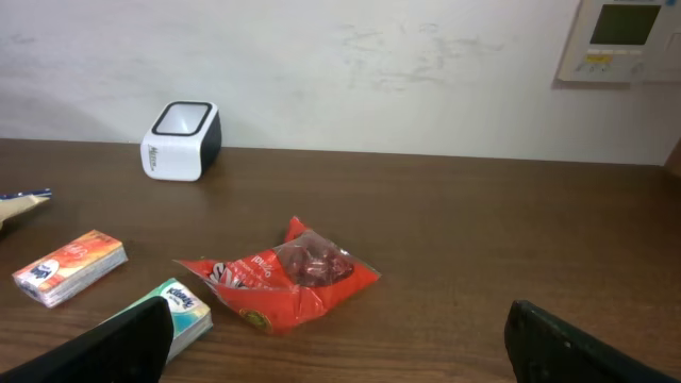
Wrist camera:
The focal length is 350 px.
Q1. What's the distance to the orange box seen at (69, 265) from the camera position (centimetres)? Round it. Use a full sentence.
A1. Relative to the camera, the orange box seen at (69, 265) sits at a depth of 32 centimetres.

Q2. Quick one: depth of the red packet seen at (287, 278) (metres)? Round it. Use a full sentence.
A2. Looking through the camera, the red packet seen at (287, 278) is about 0.31 metres away.

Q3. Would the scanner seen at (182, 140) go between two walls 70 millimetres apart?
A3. nope

